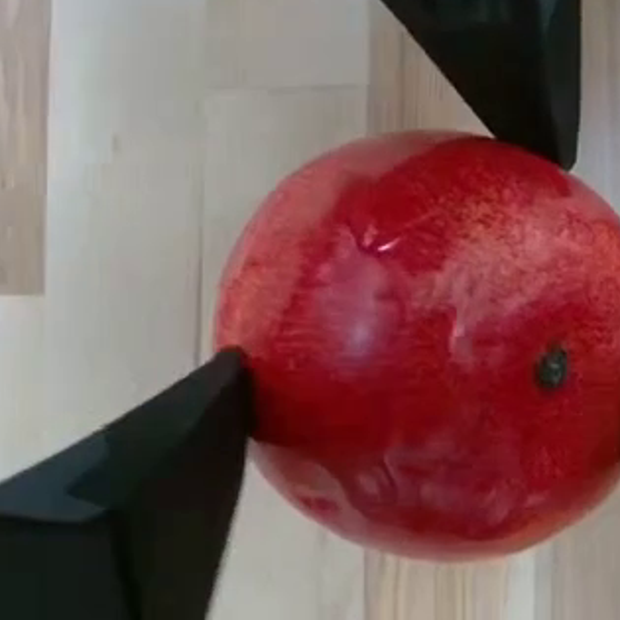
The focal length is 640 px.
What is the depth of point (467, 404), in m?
0.089
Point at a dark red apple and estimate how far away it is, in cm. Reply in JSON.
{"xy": [437, 306], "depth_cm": 8.9}
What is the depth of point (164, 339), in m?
0.167
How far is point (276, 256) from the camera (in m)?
0.099
